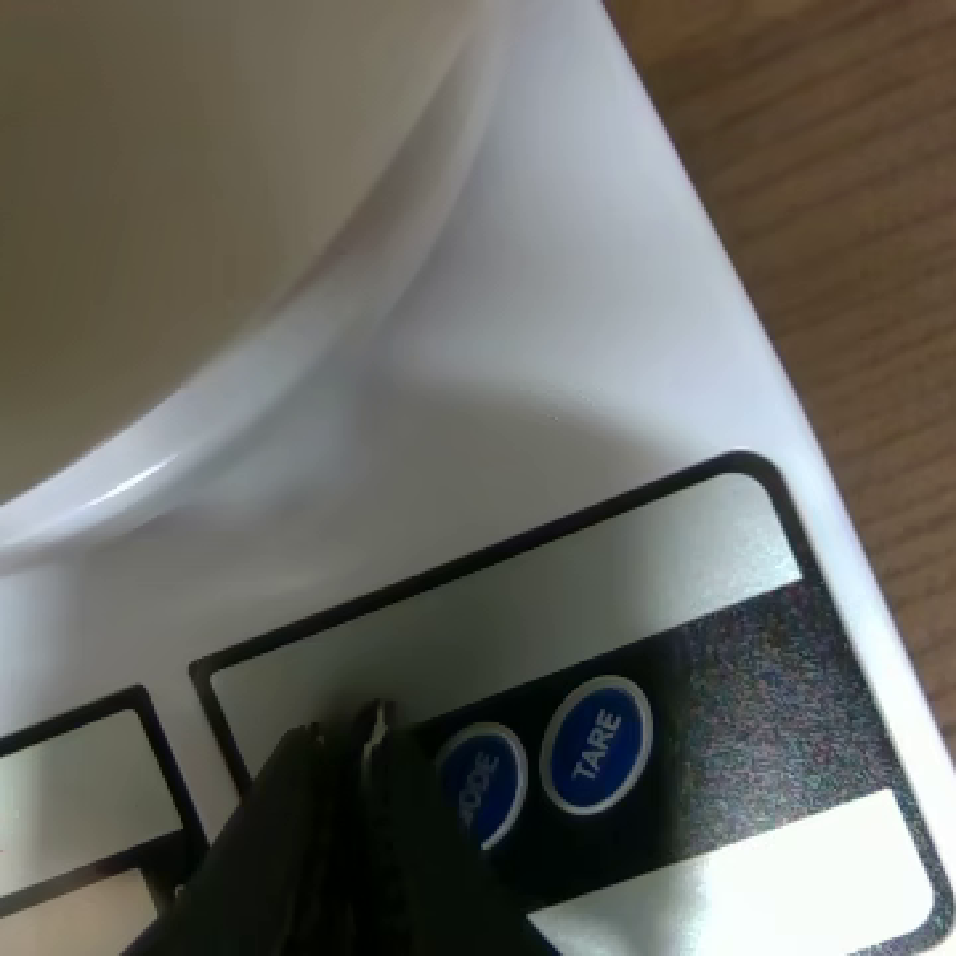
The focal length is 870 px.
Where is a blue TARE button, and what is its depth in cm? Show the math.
Position in the image: (596, 747)
Edge pixels: (547, 794), (643, 698)
Size in pixels = sqrt((643 - 547)^2 + (794 - 698)^2) = 136 px
Real size: about 1.4 cm
Depth = focal length * real size / size in pixels = 870 * 1.4 / 136 = 9.0 cm
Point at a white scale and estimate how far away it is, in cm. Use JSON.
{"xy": [88, 689], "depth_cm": 9.7}
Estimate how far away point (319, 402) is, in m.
0.097
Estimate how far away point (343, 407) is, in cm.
9.6
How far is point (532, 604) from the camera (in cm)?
9.3
